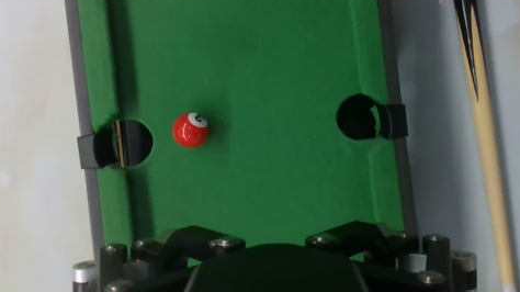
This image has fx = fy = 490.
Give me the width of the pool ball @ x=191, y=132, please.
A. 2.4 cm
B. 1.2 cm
A. 2.4 cm
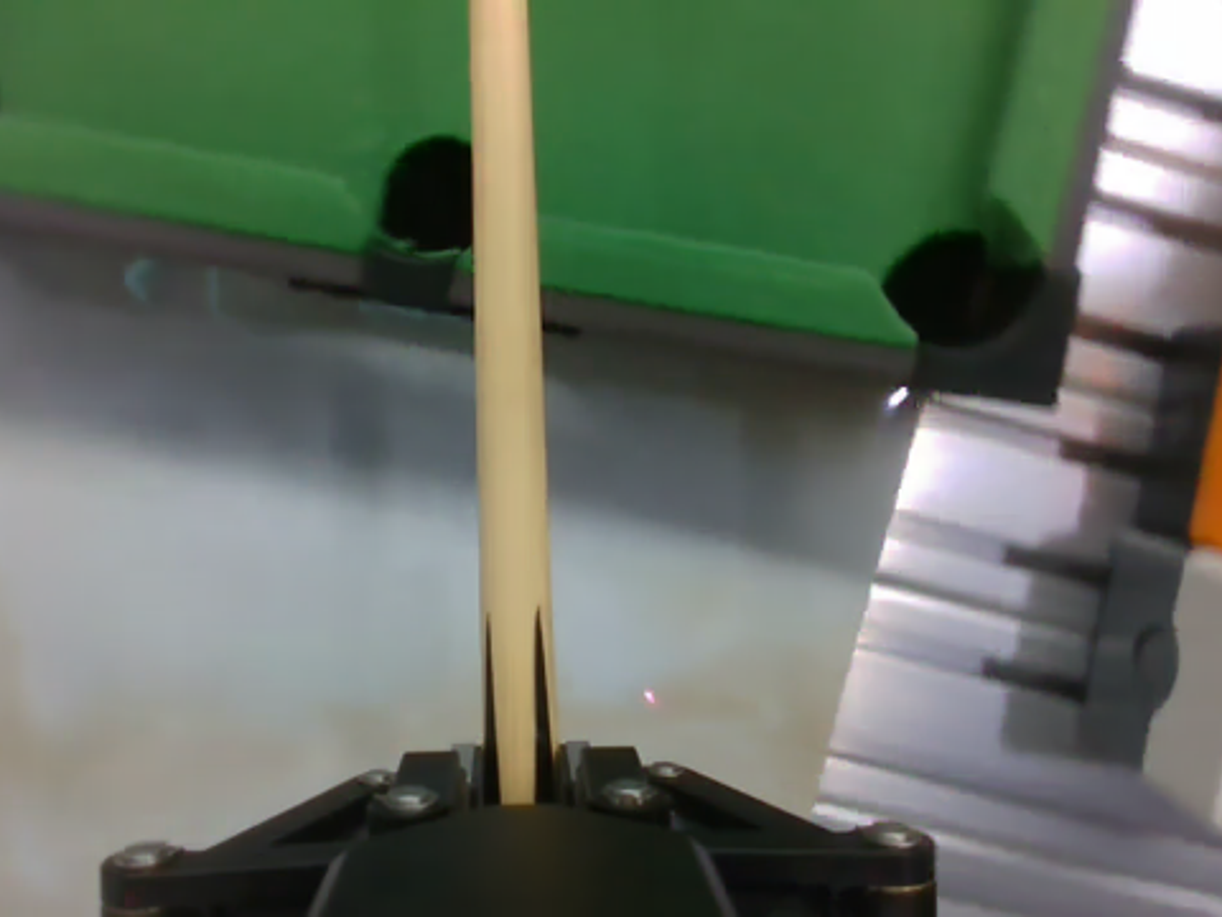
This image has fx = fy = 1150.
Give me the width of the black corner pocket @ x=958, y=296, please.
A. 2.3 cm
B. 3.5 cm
B. 3.5 cm
